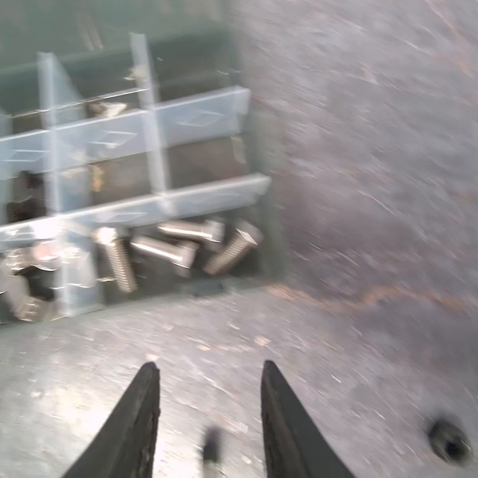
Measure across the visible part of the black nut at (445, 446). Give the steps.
True size ~ 2.3 cm
Edge pixels: (437, 455), (462, 431)
Apparent size = sqrt((462 - 437)**2 + (455 - 431)**2) = 35 px
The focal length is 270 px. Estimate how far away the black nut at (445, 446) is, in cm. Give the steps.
Distance from the camera = focal length * true size / apparent size = 270 * 2.3 / 35 = 17.7 cm
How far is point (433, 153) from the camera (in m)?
0.238
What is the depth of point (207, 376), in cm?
20.9
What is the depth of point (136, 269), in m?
0.224
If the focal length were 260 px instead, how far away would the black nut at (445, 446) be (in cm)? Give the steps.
Distance from the camera = focal length * true size / apparent size = 260 * 2.3 / 35 = 17.1 cm
